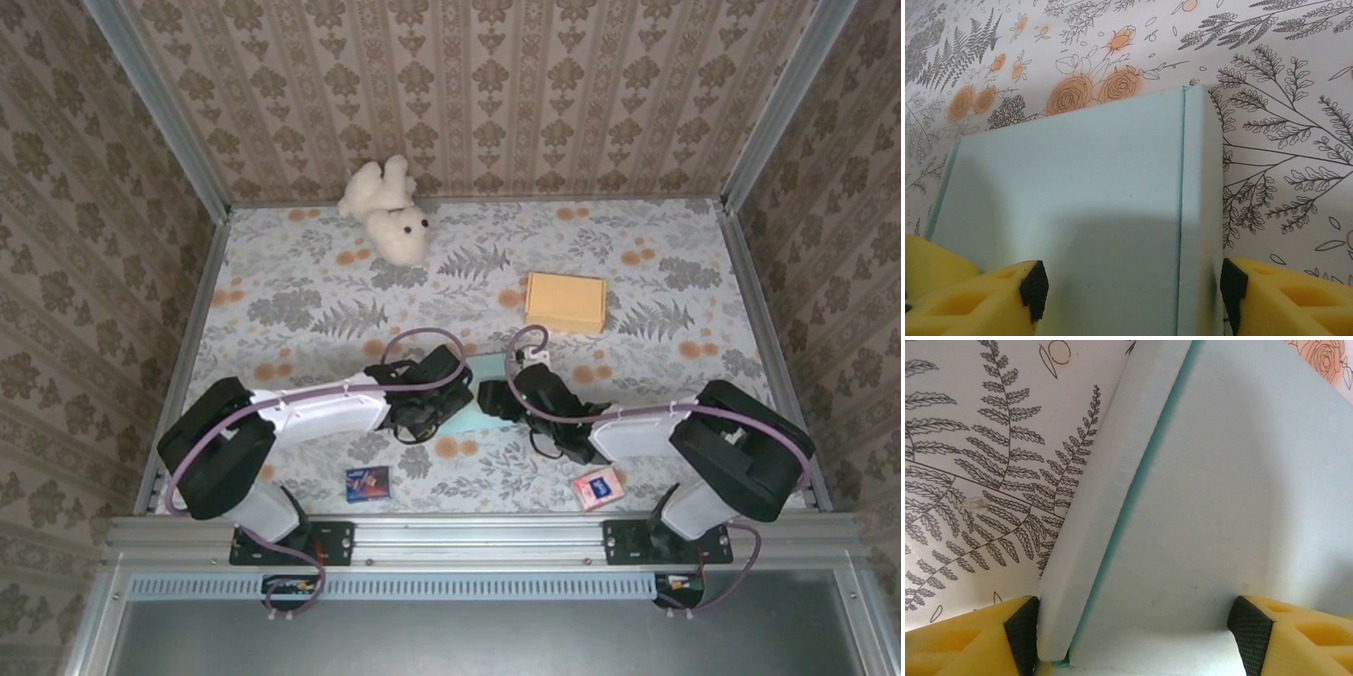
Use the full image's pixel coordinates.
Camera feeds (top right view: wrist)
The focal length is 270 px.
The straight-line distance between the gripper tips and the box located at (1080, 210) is 3.3 centimeters.
